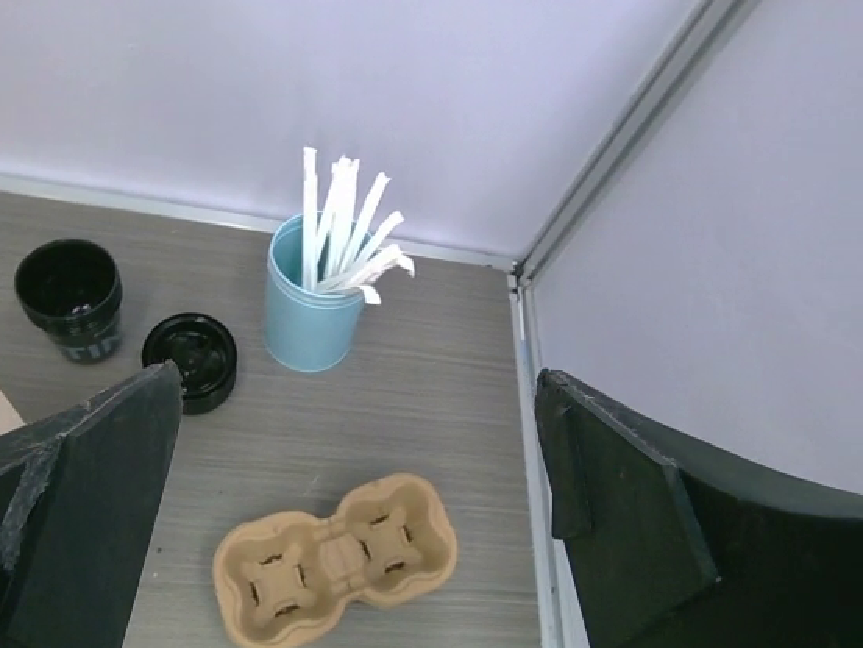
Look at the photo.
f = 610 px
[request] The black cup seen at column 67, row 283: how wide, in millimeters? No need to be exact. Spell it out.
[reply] eighty-six millimetres
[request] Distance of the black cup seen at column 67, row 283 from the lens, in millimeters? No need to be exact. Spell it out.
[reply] six hundred eleven millimetres
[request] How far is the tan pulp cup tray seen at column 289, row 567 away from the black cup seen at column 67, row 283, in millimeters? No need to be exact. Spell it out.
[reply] three hundred fifty-two millimetres
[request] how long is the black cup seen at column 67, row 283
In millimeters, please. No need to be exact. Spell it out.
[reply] one hundred twenty-nine millimetres
